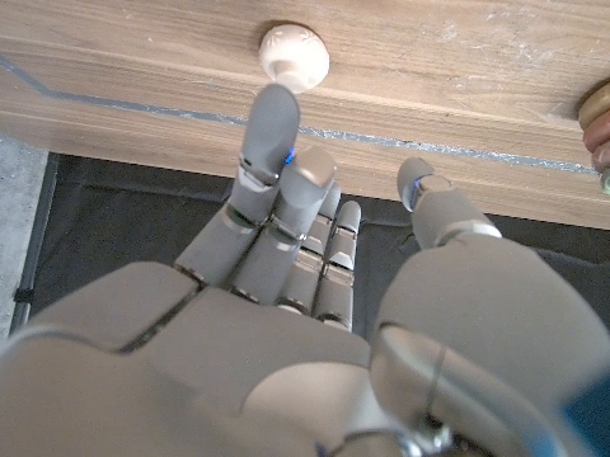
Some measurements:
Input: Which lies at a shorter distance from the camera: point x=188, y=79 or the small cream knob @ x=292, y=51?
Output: the small cream knob @ x=292, y=51
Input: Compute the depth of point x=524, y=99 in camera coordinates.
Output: 23.2 centimetres
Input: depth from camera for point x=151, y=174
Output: 58.3 centimetres
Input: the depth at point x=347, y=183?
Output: 51.5 centimetres
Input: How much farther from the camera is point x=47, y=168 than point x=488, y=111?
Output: 34.7 centimetres
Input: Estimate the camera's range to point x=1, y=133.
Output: 50.7 centimetres
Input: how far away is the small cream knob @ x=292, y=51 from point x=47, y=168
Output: 65.4 centimetres
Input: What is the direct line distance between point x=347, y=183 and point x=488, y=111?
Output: 27.6 centimetres
